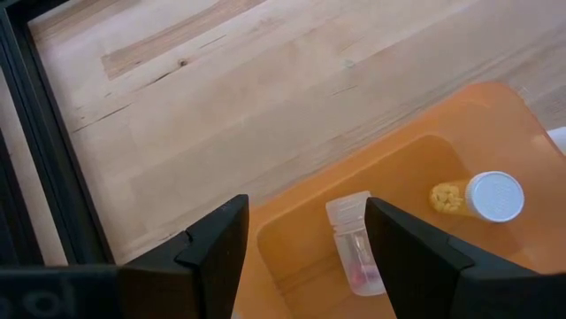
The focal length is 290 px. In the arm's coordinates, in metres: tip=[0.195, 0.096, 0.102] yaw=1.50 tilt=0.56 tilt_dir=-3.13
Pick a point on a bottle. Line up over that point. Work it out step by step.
Bottle: pixel (347, 207)
Spot straight below the gripper: (307, 217)
Gap right in the image: about 0.026 m
Gap up in the image: about 0.006 m
Image right, in the arm's axes = (cos(yaw), sin(yaw)) = (cos(1.50), sin(1.50)) = (0.071, 0.997)
Image up, in the arm's axes = (-sin(yaw), cos(yaw)) = (-0.997, 0.071)
Move = gap right * image right + gap up * image up = 0.026 * (0.071, 0.997) + 0.006 * (-0.997, 0.071) = (-0.004, 0.026) m
New position = tip + move = (0.195, 0.096) + (-0.004, 0.026) = (0.191, 0.122) m
Length of the move = sqrt((-0.004)^2 + 0.026^2) = 0.026 m
Already lined up (within 0.02 m)? 0.026 >= 0.02, so no
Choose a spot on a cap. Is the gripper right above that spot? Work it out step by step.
Cap: pixel (493, 190)
Spot straight below the gripper: (307, 217)
Gap right in the image: about 0.097 m
Gap up in the image: about 0.011 m
Image right, in the arm's axes = (cos(yaw), sin(yaw)) = (cos(1.50), sin(1.50)) = (0.071, 0.997)
Image up, in the arm's axes = (-sin(yaw), cos(yaw)) = (-0.997, 0.071)
Move = gap right * image right + gap up * image up = 0.097 * (0.071, 0.997) + 0.011 * (-0.997, 0.071) = (-0.004, 0.097) m
New position = tip + move = (0.195, 0.096) + (-0.004, 0.097) = (0.191, 0.193) m
Length of the move = sqrt((-0.004)^2 + 0.097^2) = 0.097 m
Lined up (within 0.02 m)? 0.097 >= 0.02, so no
